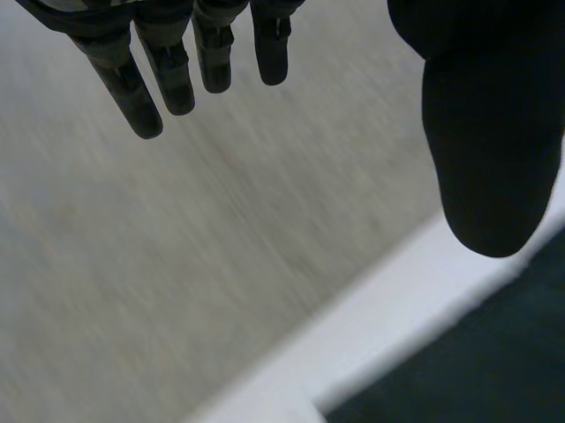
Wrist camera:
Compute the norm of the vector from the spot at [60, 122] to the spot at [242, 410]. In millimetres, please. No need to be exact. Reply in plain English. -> They're about 566 millimeters apart.
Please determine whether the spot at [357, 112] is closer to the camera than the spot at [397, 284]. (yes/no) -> no
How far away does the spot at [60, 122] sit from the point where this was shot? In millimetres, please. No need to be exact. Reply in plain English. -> Around 589 millimeters.
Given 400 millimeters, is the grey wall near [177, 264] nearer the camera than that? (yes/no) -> no
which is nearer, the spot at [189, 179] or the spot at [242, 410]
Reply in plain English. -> The spot at [242, 410] is closer to the camera.
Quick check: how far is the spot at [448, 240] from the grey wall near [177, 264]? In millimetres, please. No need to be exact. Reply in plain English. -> About 494 millimeters, straight-line.
